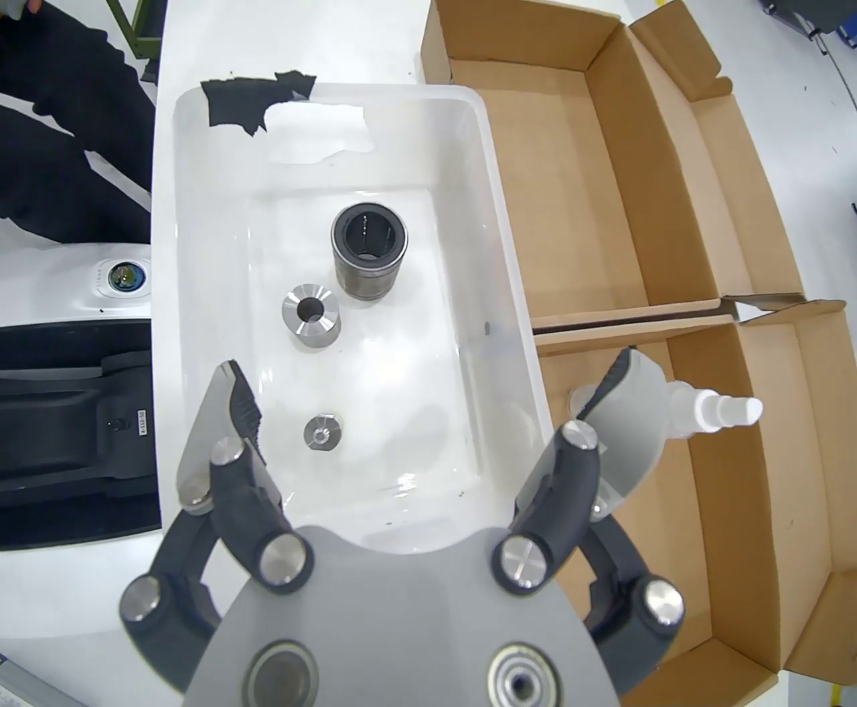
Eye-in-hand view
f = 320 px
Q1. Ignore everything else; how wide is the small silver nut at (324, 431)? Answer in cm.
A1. 2.7 cm

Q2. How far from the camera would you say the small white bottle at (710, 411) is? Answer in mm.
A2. 177 mm

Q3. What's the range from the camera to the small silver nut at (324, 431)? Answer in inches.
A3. 9.0 in

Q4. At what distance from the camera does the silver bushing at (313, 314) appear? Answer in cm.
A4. 22.9 cm

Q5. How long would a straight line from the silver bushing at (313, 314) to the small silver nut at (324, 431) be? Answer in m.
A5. 0.084 m

